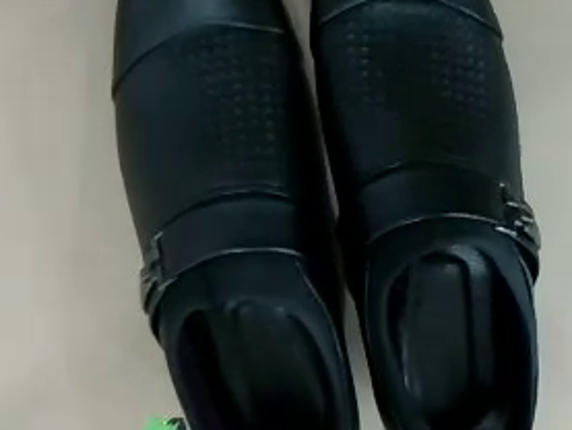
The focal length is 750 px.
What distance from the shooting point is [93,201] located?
37.4 cm

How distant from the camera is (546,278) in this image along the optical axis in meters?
0.340

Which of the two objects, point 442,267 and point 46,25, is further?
point 46,25

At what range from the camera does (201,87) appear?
28.6cm

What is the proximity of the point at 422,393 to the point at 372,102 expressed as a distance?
11.0 centimetres

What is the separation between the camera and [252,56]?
292mm

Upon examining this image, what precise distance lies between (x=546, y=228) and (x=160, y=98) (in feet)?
0.602

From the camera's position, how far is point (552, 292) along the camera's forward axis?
342mm

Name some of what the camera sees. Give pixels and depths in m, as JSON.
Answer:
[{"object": "shoes", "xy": [418, 110], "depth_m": 0.273}]

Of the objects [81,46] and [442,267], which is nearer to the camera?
[442,267]

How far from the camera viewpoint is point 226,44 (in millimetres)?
290

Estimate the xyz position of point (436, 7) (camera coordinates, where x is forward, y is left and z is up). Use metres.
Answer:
(0.279, -0.057, 0.080)

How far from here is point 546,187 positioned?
0.331 m

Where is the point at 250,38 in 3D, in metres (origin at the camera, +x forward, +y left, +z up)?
(0.293, 0.015, 0.070)

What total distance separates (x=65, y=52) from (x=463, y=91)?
7.83 inches

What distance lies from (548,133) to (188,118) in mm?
161

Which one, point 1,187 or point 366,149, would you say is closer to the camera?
point 366,149

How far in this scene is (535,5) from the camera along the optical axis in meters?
0.312
